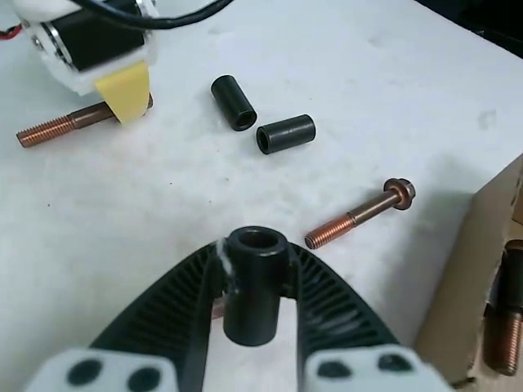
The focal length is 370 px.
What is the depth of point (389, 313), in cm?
19.0
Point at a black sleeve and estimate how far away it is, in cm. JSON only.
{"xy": [254, 289], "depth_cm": 12.0}
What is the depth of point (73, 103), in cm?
22.1
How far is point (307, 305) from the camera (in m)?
0.097
